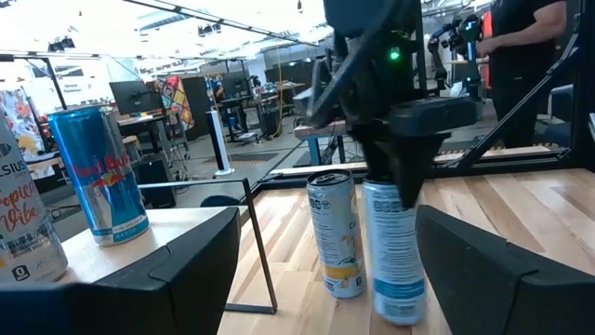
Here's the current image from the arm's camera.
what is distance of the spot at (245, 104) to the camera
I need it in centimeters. 535.8 centimeters
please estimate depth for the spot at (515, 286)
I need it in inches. 2.4 inches
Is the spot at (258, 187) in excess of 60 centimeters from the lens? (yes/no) yes
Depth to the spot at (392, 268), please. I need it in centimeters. 30.8 centimeters
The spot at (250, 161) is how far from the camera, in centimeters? 454.2 centimeters
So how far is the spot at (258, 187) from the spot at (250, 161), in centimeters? 376.4 centimeters
